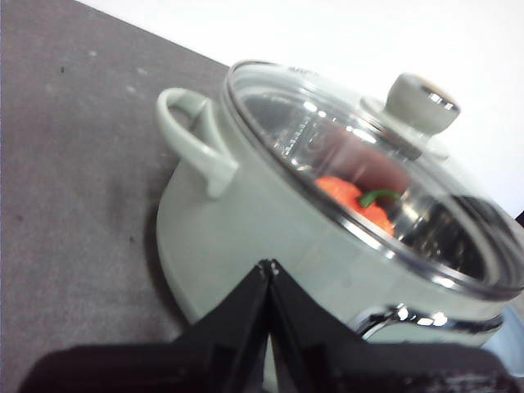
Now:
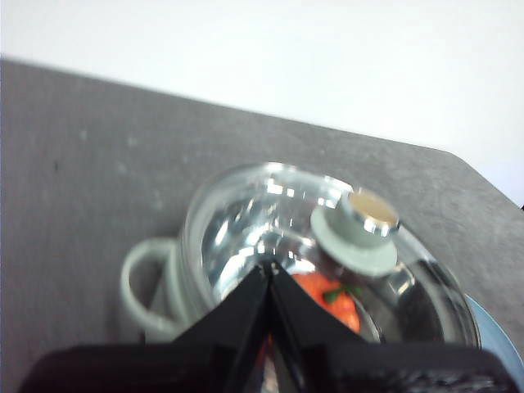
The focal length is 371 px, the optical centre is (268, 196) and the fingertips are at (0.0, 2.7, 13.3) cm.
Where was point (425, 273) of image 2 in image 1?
[458, 205]
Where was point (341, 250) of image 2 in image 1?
[398, 125]
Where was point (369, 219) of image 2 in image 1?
[434, 93]
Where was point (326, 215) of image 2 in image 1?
[378, 102]
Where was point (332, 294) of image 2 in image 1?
[367, 197]
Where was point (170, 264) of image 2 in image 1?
[208, 114]
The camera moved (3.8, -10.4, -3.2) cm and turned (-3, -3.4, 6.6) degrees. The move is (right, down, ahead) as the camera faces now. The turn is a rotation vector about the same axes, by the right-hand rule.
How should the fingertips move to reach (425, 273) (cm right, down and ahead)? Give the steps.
Same point in image 1: (458, 205)
Lens distortion: small
Without the rotation = (458, 205) rotated by (3, 3.4, -6.6) degrees = (486, 162)
Parallax in y = 162 - 273 = -111 px
Pixels from centre = 162 - 196 = -34 px
Depth = (focal length · move down - pixels from centre · move ahead) / parallax = (371 · (-10.4) - (-34) · (-3.2)) / (-111) = (-3858.4 - 108.8) / (-111) = -3967.2 / (-111) = 35.7 cm
Right of the camera = (x - centre x) · depth / focal length = (425 - 268) · 35.7 / 371 = 15.1 cm
Down from the camera = (y - centre y) · depth / focal length = (273 - 196) · 35.7 / 371 = 7.4 cm
From the fingertips = (right, down, depth) - fingertips = (15.1, 7.4, 35.7) - (0.0, 2.7, 13.3) = (15.1, 4.7, 22.4) cm
Between the fingers? no
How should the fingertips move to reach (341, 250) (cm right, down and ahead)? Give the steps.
Same point in image 1: (398, 125)
Lens distortion: small
Without the rotation = (398, 125) rotated by (3, 3.4, -6.6) degrees = (414, 86)
Parallax in y = 86 - 250 = -164 px
Pixels from centre = 86 - 196 = -110 px
Depth = (focal length · move down - pixels from centre · move ahead) / parallax = (371 · (-10.4) - (-110) · (-3.2)) / (-164) = (-3858.4 - 352) / (-164) = -4210.4 / (-164) = 25.7 cm
Right of the camera = (x - centre x) · depth / focal length = (341 - 268) · 25.7 / 371 = 5.1 cm
Down from the camera = (y - centre y) · depth / focal length = (250 - 196) · 25.7 / 371 = 3.7 cm
From the fingertips = (right, down, depth) - fingertips = (5.1, 3.7, 25.7) - (0.0, 2.7, 13.3) = (5.1, 1.0, 12.4) cm
Between the fingers? no
